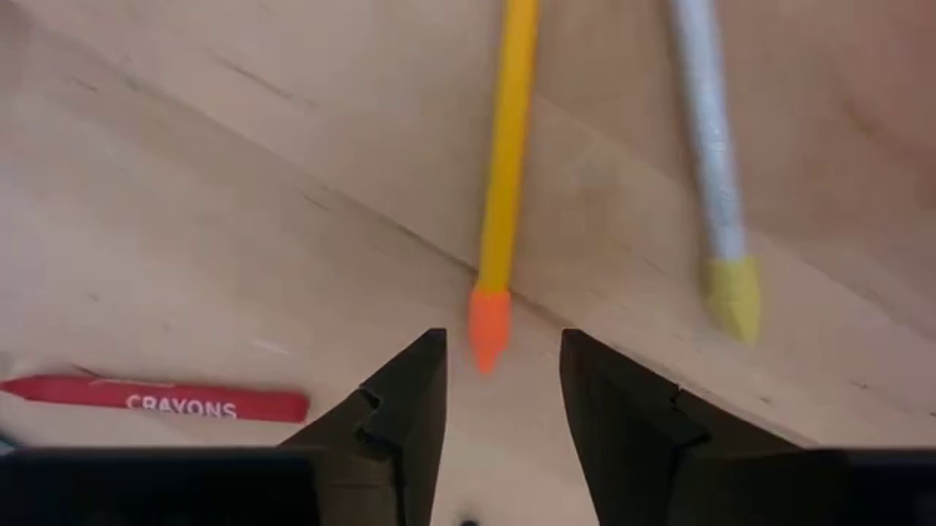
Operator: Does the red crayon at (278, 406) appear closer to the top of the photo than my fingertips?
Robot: no
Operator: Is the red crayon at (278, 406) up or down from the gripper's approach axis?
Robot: down
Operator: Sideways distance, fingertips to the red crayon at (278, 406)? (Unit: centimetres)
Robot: left by 6.5 cm
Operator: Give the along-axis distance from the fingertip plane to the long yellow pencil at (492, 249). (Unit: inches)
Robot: 0.8 in
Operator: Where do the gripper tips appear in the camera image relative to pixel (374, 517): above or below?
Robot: above
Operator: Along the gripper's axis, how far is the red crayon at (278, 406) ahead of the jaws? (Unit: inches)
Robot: 0.8 in
